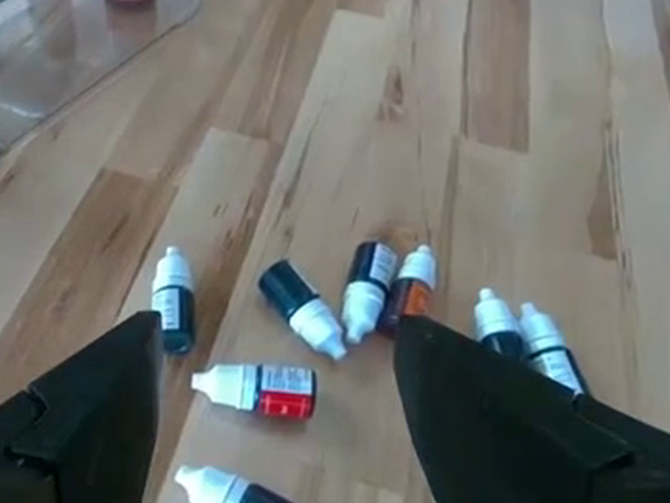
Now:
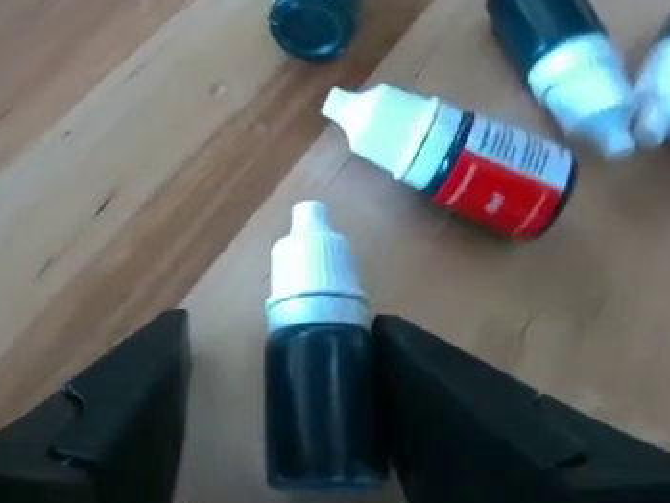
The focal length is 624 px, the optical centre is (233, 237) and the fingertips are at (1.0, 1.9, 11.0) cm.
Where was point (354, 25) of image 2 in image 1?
[194, 333]
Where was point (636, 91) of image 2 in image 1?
[342, 319]
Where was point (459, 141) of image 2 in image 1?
[258, 384]
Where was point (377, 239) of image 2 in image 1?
[237, 440]
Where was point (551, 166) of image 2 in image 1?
[303, 383]
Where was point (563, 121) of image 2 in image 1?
[312, 345]
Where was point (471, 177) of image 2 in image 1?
[269, 402]
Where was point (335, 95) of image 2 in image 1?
[195, 377]
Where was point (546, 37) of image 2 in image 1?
[290, 306]
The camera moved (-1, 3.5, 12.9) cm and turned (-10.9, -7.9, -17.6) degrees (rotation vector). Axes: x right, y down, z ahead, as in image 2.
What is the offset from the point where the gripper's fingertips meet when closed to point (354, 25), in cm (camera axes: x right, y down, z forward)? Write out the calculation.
Match in image 1: (194, 333)
Lens distortion: small
Corrected for the turn = (194, 333) rotated by (10.9, 7.9, 17.6) degrees = (270, 212)
Disparity in y = 212 − 25 = 187 px
Pixels from centre = 212 − 237 = -25 px
Depth = (focal length × move down − pixels from centre × move ahead) ÷ disparity = (624 × 3.5 − (-25) × 12.9) ÷ 187 = (2184 − (-322.5)) ÷ 187 = 2506.5 ÷ 187 = 13.4 cm
Right of the camera = (x − centre x) × depth ÷ focal length = (354 − 233) × 13.4 ÷ 624 = 2.6 cm
Down from the camera = (y − centre y) × depth ÷ focal length = (25 − 237) × 13.4 ÷ 624 = -4.6 cm
From the fingertips = (right, down, depth) − fingertips = (2.6, -4.6, 13.4) − (1.0, 1.9, 11.0) = (1.6, -6.5, 2.4) cm
Between the fingers? no
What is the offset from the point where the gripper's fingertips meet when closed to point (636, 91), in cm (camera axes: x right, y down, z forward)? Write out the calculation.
Match in image 1: (342, 319)
Lens distortion: small
Corrected for the turn = (342, 319) rotated by (10.9, 7.9, 17.6) degrees = (418, 245)
Disparity in x = 418 − 636 = -218 px
Pixels from centre = 418 − 233 = 185 px
Depth = (focal length × move right − pixels from centre × move ahead) ÷ disparity = (624 × (-1) − 185 × 12.9) ÷ (-218) = (-624 − 2386.5) ÷ (-218) = -3010.5 ÷ (-218) = 13.8 cm
Right of the camera = (x − centre x) × depth ÷ focal length = (636 − 233) × 13.8 ÷ 624 = 8.9 cm
Down from the camera = (y − centre y) × depth ÷ focal length = (91 − 237) × 13.8 ÷ 624 = -3.2 cm
From the fingertips = (right, down, depth) − fingertips = (8.9, -3.2, 13.8) − (1.0, 1.9, 11.0) = (7.9, -5.1, 2.8) cm
Between the fingers? no
